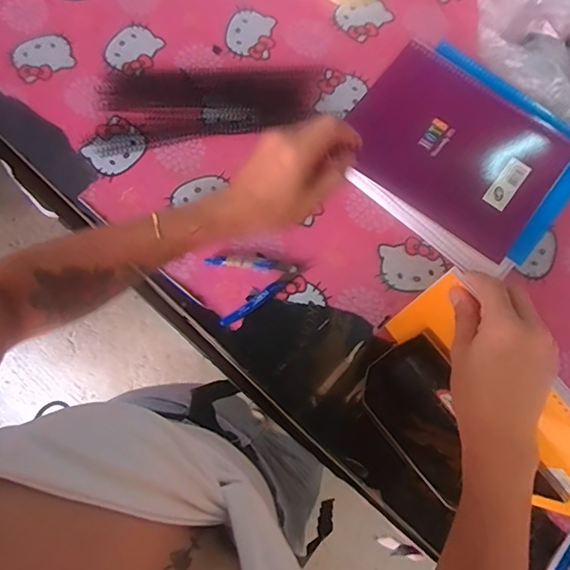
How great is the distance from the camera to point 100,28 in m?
0.714

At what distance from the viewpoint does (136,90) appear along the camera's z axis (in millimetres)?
689

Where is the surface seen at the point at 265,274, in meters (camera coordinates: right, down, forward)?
(-0.025, -0.013, 0.620)

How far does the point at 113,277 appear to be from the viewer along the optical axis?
43.3 centimetres

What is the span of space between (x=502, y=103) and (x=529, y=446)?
0.457 m

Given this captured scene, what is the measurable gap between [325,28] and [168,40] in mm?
228

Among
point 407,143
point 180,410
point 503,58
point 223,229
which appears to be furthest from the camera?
point 503,58

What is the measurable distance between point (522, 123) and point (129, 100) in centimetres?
51.5

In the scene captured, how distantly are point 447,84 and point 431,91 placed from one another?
0.082ft

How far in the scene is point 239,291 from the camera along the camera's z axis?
2.023 ft

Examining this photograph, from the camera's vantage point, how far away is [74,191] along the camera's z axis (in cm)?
64.4

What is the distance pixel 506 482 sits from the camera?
1.149 ft

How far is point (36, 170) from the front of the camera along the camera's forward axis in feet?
2.174

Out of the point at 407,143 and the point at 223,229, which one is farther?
the point at 407,143

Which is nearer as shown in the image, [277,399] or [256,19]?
[277,399]

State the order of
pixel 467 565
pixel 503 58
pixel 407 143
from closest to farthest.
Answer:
pixel 467 565
pixel 407 143
pixel 503 58

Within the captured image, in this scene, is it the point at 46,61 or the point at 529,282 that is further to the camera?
the point at 46,61

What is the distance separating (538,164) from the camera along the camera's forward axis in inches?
23.66

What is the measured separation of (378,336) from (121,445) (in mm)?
377

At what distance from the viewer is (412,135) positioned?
60.9cm

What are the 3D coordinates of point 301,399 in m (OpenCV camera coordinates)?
(0.020, 0.134, 0.584)

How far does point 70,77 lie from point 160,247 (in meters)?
0.404

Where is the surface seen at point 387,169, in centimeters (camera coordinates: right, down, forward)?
(12.4, -13.9, 59.9)
